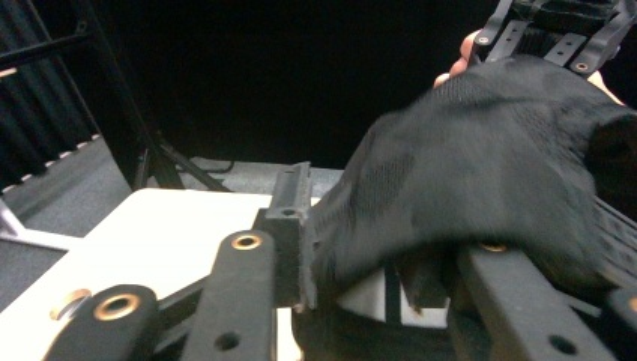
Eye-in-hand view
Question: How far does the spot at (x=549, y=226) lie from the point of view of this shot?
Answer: 70 mm.

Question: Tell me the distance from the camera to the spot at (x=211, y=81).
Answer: 1393 mm.

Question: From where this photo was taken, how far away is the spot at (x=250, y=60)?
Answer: 1299 mm.

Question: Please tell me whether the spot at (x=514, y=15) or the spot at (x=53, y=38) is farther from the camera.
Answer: The spot at (x=53, y=38).

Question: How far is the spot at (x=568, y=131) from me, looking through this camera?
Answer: 87 mm.

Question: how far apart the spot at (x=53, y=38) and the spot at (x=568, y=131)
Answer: 1551 mm.

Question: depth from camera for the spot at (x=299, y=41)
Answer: 1216 mm.

